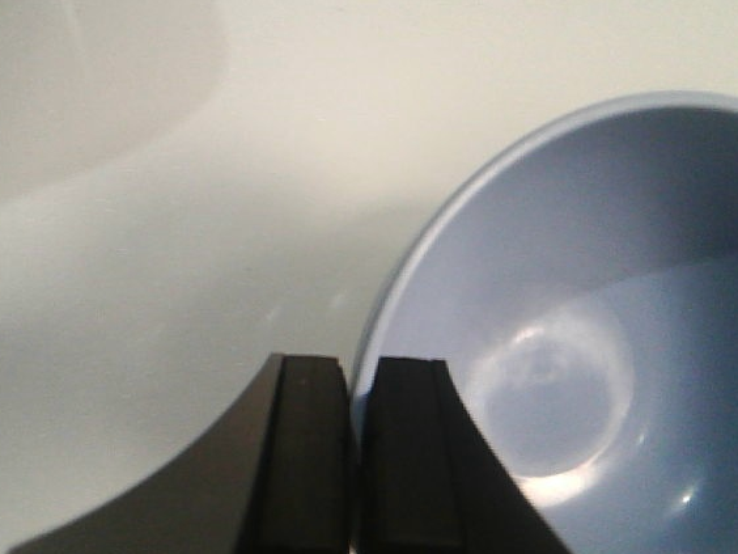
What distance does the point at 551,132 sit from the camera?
13.2 centimetres

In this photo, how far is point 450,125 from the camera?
306mm

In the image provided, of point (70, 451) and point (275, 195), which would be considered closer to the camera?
point (70, 451)

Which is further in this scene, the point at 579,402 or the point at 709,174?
the point at 579,402

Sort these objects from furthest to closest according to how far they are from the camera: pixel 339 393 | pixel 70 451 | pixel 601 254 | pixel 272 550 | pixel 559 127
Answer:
pixel 70 451, pixel 601 254, pixel 559 127, pixel 339 393, pixel 272 550

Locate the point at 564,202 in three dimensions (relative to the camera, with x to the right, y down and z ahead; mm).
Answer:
(45, -17, 147)

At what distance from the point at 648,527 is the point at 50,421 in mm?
212

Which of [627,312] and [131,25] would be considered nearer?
[627,312]

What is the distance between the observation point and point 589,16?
331 mm

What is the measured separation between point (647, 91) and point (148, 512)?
33.4 centimetres

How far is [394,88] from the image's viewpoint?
30.1cm

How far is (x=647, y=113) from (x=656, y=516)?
0.102 m

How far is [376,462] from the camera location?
0.088m

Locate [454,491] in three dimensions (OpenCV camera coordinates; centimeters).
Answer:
(1.1, 2.7, 8.1)

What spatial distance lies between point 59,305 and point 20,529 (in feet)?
0.279

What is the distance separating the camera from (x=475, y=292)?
6.04 inches

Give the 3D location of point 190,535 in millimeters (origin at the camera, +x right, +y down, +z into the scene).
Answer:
(-18, 26, 67)

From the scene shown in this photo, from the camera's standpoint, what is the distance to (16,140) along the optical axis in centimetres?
25.9

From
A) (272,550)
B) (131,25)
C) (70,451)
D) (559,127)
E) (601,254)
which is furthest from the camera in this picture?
(131,25)

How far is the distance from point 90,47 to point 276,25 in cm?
8.1

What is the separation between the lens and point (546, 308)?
165 mm

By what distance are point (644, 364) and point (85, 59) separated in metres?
0.245

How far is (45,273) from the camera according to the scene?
256mm
